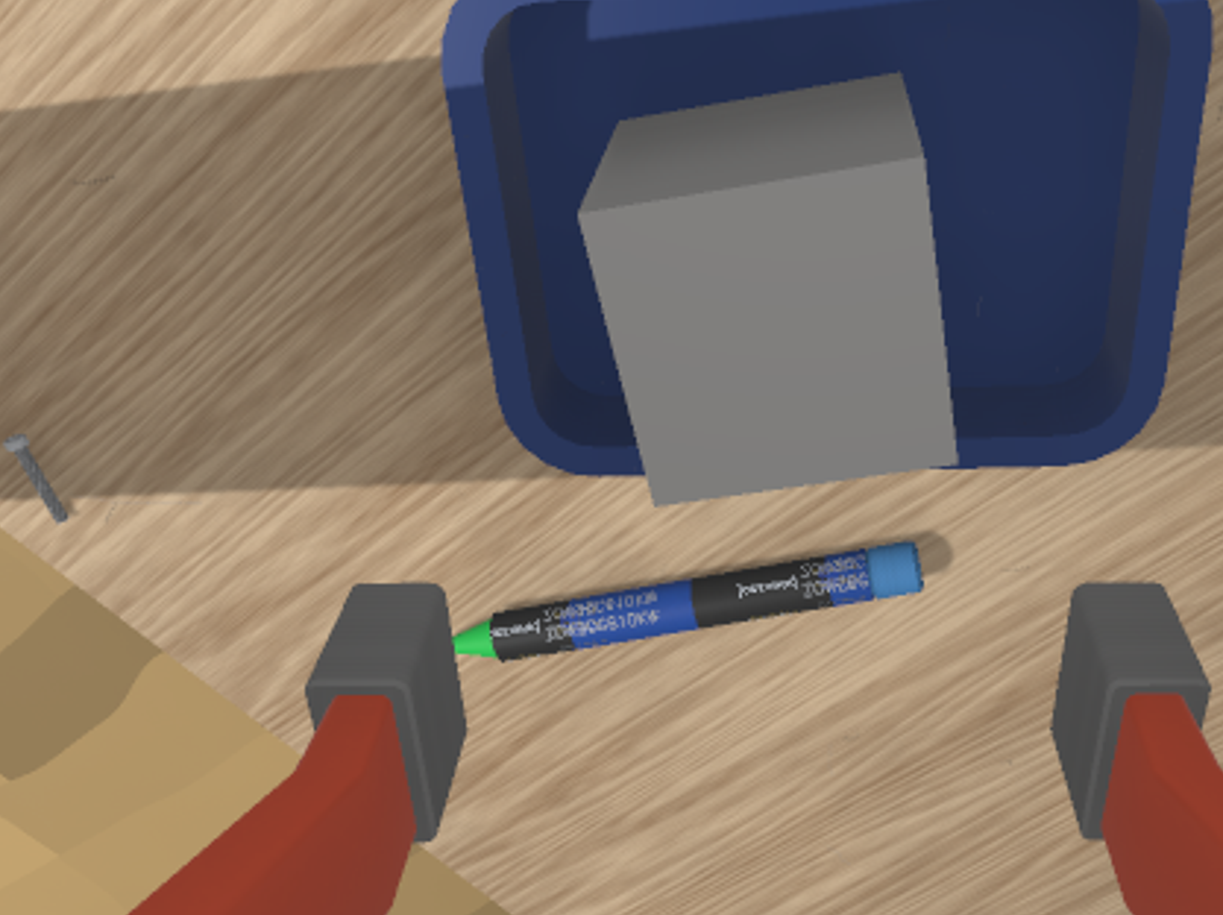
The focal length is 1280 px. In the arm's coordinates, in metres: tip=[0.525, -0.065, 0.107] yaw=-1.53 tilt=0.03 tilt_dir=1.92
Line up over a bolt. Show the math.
Bolt: at (36, 476)
Where the gripper would land: (771, 379)
Error right in the image ≈ -0.163 m
Error up in the image ≈ -0.050 m
Image right, in the arm's axes = (cos(yaw), sin(yaw)) = (cos(-1.53), sin(-1.53)) = (0.041, -0.999)
Image up, in the arm's axes = (-sin(yaw), cos(yaw)) = (0.999, 0.041)
Move = error right × image right + error up × image up = -0.163 × (0.041, -0.999) + (-0.050) × (0.999, 0.041) = (-0.057, 0.161) m
New position = tip + move = (0.525, -0.065) + (-0.057, 0.161) = (0.468, 0.096) m
Length of the move = √((-0.057)² + 0.161²) = 0.171 m
Lined up before moving (within 0.02 m)? 0.171 ≥ 0.02, so no
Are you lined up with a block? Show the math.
Block: at (772, 291)
Where the gripper would land: (771, 379)
Error right in the image ≈ 0.000 m
Error up in the image ≈ 0.016 m
Image right, in the arm's axes = (cos(yaw), sin(yaw)) = (cos(-1.53), sin(-1.53)) = (0.041, -0.999)
Image up, in the arm's axes = (-sin(yaw), cos(yaw)) = (0.999, 0.041)
Move = error right × image right + error up × image up = 0.000 × (0.041, -0.999) + 0.016 × (0.999, 0.041) = (0.016, 0.001) m
New position = tip + move = (0.525, -0.065) + (0.016, 0.001) = (0.541, -0.064) m
Length of the move = √(0.016² + 0.001²) = 0.016 m
Lined up (within 0.02 m)? 0.016 < 0.02, so yes
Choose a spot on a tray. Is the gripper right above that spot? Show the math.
Tray: at (995, 101)
Where the gripper would land: (771, 379)
Error right in the image ≈ 0.040 m
Error up in the image ≈ 0.032 m
Image right, in the arm's axes = (cos(yaw), sin(yaw)) = (cos(-1.53), sin(-1.53)) = (0.041, -0.999)
Image up, in the arm's axes = (-sin(yaw), cos(yaw)) = (0.999, 0.041)
Move = error right × image right + error up × image up = 0.040 × (0.041, -0.999) + 0.032 × (0.999, 0.041) = (0.034, -0.039) m
New position = tip + move = (0.525, -0.065) + (0.034, -0.039) = (0.559, -0.104) m
Length of the move = √(0.034² + (-0.039)²) = 0.052 m
Lined up (within 0.02 m)? 0.052 ≥ 0.02, so no
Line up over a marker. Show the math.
Marker: at (696, 602)
Where the gripper would land: (771, 379)
Error right in the image ≈ -0.018 m
Error up in the image ≈ -0.077 m
Image right, in the arm's axes = (cos(yaw), sin(yaw)) = (cos(-1.53), sin(-1.53)) = (0.041, -0.999)
Image up, in the arm's axes = (-sin(yaw), cos(yaw)) = (0.999, 0.041)
Move = error right × image right + error up × image up = -0.018 × (0.041, -0.999) + (-0.077) × (0.999, 0.041) = (-0.078, 0.015) m
New position = tip + move = (0.525, -0.065) + (-0.078, 0.015) = (0.447, -0.050) m
Length of the move = √((-0.078)² + 0.015²) = 0.079 m
Lined up before moving (within 0.02 m)? 0.079 ≥ 0.02, so no
